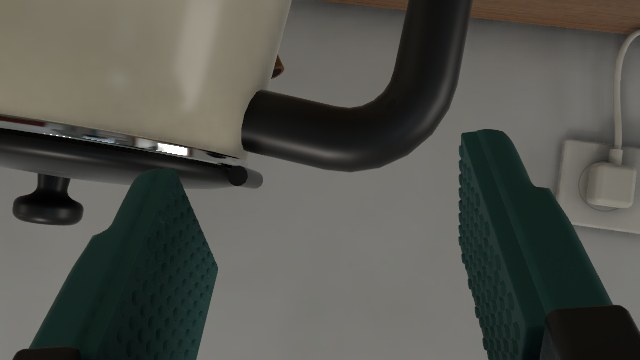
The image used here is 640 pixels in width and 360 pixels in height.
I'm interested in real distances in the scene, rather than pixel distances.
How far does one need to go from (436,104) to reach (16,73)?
5.03 inches

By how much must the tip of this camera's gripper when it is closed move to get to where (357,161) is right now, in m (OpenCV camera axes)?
(0.012, -0.014, 0.047)

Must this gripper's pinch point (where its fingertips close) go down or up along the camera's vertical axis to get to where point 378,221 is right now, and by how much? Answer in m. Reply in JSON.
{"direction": "down", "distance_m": 0.036}

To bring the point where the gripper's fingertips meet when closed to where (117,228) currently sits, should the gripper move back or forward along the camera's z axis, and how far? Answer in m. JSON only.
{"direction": "back", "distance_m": 0.024}

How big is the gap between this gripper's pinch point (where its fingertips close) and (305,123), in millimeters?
53

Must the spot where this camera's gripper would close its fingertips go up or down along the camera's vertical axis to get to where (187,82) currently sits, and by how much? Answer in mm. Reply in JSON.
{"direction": "up", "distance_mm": 37}

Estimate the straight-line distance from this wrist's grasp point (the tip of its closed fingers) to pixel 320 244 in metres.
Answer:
0.398

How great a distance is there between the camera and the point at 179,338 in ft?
0.380

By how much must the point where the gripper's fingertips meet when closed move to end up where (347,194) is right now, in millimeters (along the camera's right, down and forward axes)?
(27, 8, 394)

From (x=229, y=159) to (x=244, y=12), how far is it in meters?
0.049

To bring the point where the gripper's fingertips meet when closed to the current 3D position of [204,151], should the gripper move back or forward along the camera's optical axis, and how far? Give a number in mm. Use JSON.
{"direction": "forward", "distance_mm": 31}

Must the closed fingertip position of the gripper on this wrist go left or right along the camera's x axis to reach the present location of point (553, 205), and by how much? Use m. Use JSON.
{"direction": "right", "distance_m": 0.041}

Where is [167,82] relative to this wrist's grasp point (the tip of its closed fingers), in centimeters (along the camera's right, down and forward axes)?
(-4.6, -3.6, 1.7)

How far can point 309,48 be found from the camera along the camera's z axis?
536 mm

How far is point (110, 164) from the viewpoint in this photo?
0.472ft

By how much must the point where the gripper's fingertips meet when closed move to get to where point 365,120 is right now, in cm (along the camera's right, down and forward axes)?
(1.4, -2.8, 4.4)

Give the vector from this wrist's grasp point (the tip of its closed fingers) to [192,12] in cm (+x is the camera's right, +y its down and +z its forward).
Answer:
(-3.9, -5.7, 1.8)

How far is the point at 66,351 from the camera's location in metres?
0.083

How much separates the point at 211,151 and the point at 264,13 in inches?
2.02

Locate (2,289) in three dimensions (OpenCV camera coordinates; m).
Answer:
(-0.345, 0.119, 0.549)
